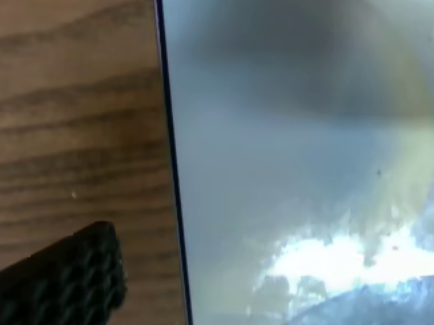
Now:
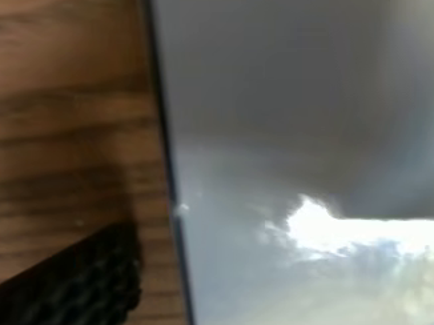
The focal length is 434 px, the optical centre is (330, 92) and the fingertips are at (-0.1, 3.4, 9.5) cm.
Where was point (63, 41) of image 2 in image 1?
[70, 52]
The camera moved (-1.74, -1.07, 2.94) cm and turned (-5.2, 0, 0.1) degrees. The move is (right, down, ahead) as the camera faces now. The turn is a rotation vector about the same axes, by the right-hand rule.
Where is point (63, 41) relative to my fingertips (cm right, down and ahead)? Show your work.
In image 1: (70, 52)
Lens distortion: small
Corrected for the turn = (70, 52) rotated by (5.2, 0, -0.1) degrees = (67, 12)
Shift in y = 12 − 41 = -29 px
Pixels from centre = 12 − 92 = -80 px
Depth = (focal length × move down − pixels from centre × move ahead) / shift = (434 × (-1.07) − (-80) × 2.94) / (-29) = (-464.38 − (-235.2)) / (-29) = -229.18 / (-29) = 7.9 cm
Right of the camera = (x − centre x) × depth / focal length = (63 − 330) × 7.9 / 434 = -4.9 cm
Down from the camera = (y − centre y) × depth / focal length = (41 − 92) × 7.9 / 434 = -0.9 cm
From the fingertips = (right, down, depth) − fingertips = (-4.9, -0.9, 7.9) − (-0.1, 3.4, 9.5) = (-4.8, -4.3, -1.6) cm
Is that point where the fingertips would close? no
